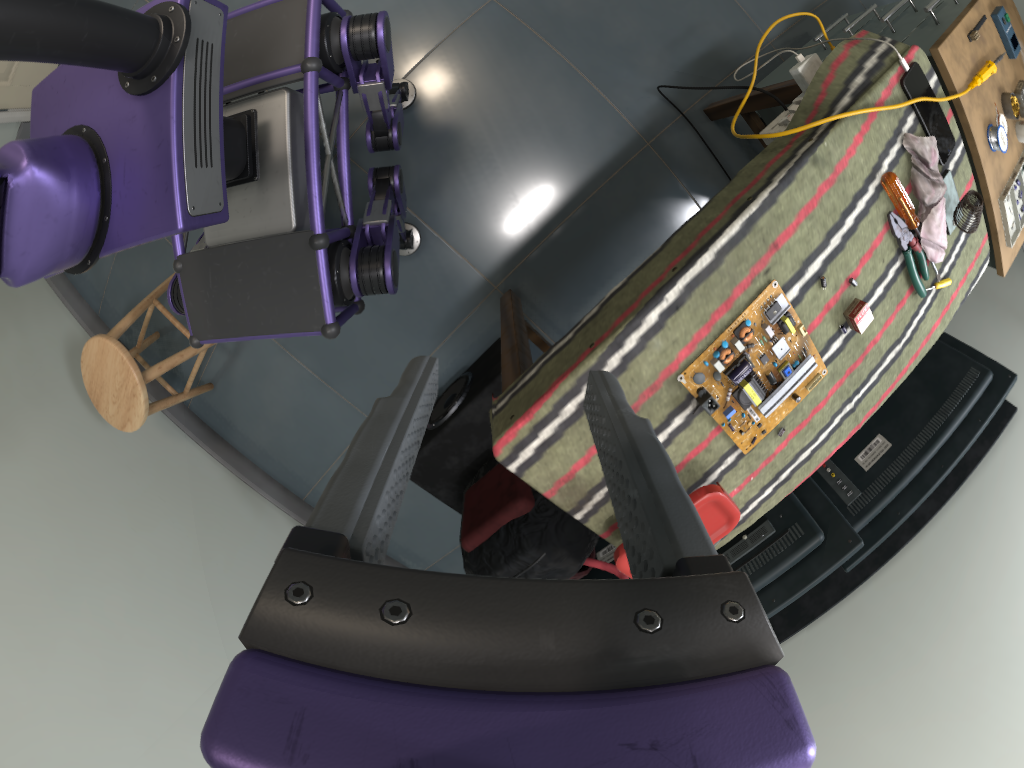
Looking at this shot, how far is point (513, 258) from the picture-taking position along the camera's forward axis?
3.686 feet

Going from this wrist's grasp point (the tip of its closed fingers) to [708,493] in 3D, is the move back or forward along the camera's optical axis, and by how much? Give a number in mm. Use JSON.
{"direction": "forward", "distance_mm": 276}

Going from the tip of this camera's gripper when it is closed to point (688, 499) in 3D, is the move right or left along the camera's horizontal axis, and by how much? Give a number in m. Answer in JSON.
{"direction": "right", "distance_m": 0.044}

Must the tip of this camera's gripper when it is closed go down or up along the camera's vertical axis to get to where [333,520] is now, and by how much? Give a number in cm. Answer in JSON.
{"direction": "down", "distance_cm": 2.9}

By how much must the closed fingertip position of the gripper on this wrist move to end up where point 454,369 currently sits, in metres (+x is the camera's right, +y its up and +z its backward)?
(-0.175, 0.043, -1.096)

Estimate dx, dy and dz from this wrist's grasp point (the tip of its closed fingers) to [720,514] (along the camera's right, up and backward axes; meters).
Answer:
(0.263, -0.165, -0.296)

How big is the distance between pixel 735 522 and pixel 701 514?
6.0cm

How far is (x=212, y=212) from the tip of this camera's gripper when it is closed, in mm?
341

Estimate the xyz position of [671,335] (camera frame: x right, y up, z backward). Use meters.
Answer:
(0.176, 0.054, -0.437)

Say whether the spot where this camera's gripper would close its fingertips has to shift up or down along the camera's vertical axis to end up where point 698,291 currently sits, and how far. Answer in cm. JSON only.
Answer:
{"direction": "up", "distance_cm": 10.0}

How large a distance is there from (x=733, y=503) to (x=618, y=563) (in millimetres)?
164

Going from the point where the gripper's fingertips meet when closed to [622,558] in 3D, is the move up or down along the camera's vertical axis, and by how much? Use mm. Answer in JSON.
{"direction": "down", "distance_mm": 221}

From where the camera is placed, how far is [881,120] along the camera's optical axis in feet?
1.011

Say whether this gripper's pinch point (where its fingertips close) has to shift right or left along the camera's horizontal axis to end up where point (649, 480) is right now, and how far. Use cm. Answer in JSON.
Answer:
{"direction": "right", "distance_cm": 3.5}

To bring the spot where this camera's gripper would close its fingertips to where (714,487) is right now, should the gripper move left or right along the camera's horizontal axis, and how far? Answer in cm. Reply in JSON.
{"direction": "right", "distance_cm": 24.4}

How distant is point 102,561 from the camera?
2.277ft

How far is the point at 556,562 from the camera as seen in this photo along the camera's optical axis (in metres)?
0.749

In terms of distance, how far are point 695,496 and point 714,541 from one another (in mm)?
94

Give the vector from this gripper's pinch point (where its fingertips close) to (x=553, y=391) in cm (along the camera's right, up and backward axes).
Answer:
(4.6, -0.9, -29.7)

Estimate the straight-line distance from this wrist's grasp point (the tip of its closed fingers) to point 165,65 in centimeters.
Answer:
38.2
